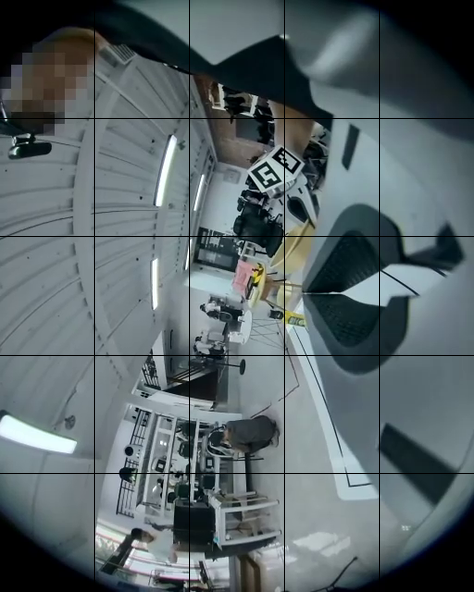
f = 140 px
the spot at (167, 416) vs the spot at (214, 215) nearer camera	spot at (167, 416)
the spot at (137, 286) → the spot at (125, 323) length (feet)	3
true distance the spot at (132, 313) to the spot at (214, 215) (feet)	14
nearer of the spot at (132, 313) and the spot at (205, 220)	spot at (132, 313)
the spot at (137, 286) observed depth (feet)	9
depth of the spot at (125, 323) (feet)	8
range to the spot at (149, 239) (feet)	9
